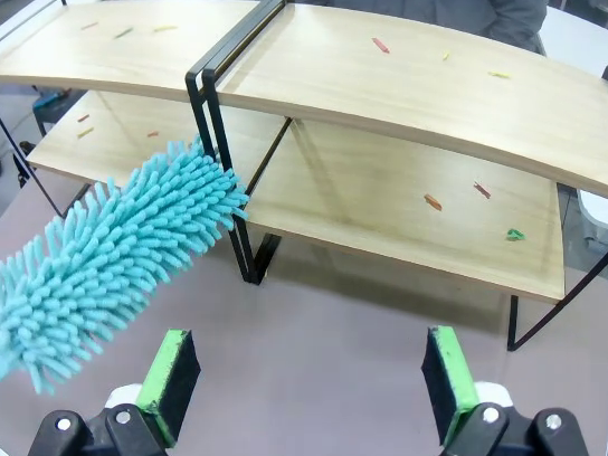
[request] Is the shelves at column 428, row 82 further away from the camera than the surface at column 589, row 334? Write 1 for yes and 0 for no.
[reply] 0
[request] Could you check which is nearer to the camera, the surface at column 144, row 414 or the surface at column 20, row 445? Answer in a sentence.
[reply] Of the surface at column 144, row 414 and the surface at column 20, row 445, the lower depth value goes to the surface at column 144, row 414.
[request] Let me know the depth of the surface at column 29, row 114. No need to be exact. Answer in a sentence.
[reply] The range from the camera to the surface at column 29, row 114 is 2037 mm.
